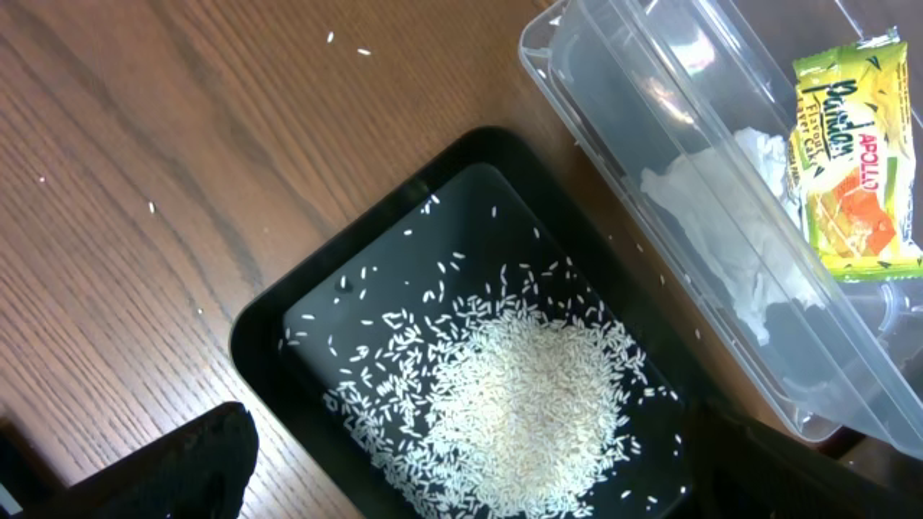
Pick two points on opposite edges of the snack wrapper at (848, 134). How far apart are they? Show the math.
Physical span ≈ 13.1 cm
Opposite edges: (842, 46), (860, 279)
Span in the image = √((860 − 842)² + (279 − 46)²) = 234 px
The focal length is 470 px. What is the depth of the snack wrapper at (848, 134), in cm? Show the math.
Distance from the camera = focal length × physical span ÷ span in the image = 470 × 13.1 ÷ 234 = 26.3 cm
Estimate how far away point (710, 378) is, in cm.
29.8
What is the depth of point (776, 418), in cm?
30.8
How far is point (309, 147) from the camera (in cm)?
27.5
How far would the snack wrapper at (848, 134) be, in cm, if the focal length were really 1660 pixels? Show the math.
Distance from the camera = focal length × physical span ÷ span in the image = 1660 × 13.1 ÷ 234 = 92.9 cm
